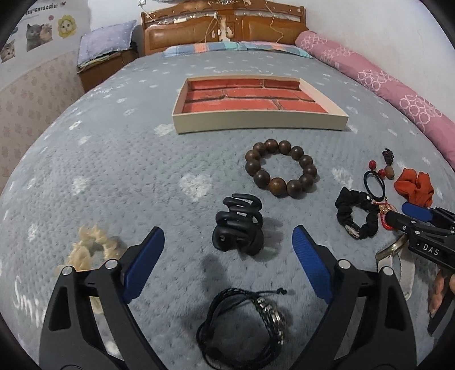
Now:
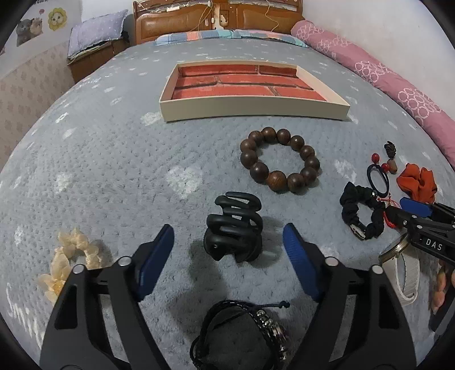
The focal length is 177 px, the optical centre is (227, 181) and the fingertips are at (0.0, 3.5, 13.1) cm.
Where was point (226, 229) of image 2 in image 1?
[231, 223]
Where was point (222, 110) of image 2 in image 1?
[229, 123]
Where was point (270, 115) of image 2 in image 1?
[273, 127]
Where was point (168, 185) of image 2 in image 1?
[181, 190]
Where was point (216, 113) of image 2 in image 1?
[224, 126]
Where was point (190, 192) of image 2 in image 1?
[201, 196]
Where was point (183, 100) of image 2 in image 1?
[193, 114]
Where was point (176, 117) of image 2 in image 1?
[187, 129]
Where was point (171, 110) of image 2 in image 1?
[182, 122]
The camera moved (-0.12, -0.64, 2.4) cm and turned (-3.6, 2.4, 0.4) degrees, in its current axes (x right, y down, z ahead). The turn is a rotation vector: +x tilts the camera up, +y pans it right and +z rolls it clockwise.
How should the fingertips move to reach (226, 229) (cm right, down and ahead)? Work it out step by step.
In image 1: (231, 223)
Lens distortion: small
Corrected for the turn = (231, 223) rotated by (3.6, -2.4, -0.4) degrees = (224, 211)
Parallax in y = 211 - 229 = -18 px
Pixels from centre = 211 - 181 = 30 px
Depth = (focal length × move down - pixels from centre × move ahead) / parallax = (177 × (-0.64) - 30 × 2.4) / (-18) = (-113.28 - 72) / (-18) = -185.28 / (-18) = 10.3 cm
Right of the camera = (x - centre x) × depth / focal length = (226 - 227) × 10.3 / 177 = -0.1 cm
Down from the camera = (y - centre y) × depth / focal length = (229 - 181) × 10.3 / 177 = 2.8 cm
From the fingertips = (right, down, depth) - fingertips = (-0.1, 2.8, 10.3) - (0.0, 3.5, 13.1) = (-0.1, -0.7, -2.8) cm
Between the fingers? maybe
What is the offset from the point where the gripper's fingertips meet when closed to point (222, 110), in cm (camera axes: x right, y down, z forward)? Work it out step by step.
In image 1: (229, 123)
Lens distortion: small
Corrected for the turn = (229, 123) rotated by (3.6, -2.4, -0.4) degrees = (221, 110)
Parallax in x = 221 - 222 = -1 px, too small to triangulate
Estimated depth ≈ 24.3 cm
Right of the camera ≈ -0.7 cm
Down from the camera ≈ -10.4 cm
From the fingertips = (right, down, depth) - fingertips = (-0.7, -10.4, 24.3) - (0.0, 3.5, 13.1) = (-0.7, -13.9, 11.2) cm
Between the fingers? no
